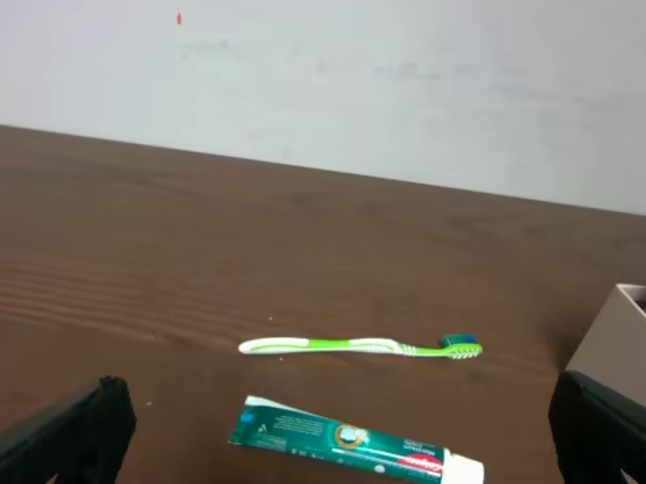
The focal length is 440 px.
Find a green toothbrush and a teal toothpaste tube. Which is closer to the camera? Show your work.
Green toothbrush: at (459, 347), depth ≈ 34.8 cm
Teal toothpaste tube: at (280, 428), depth ≈ 25.9 cm
Compare the depths: 25.9 < 34.8
Answer: teal toothpaste tube
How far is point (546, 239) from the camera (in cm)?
52.9
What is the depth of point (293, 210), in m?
0.506
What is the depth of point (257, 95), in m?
0.560
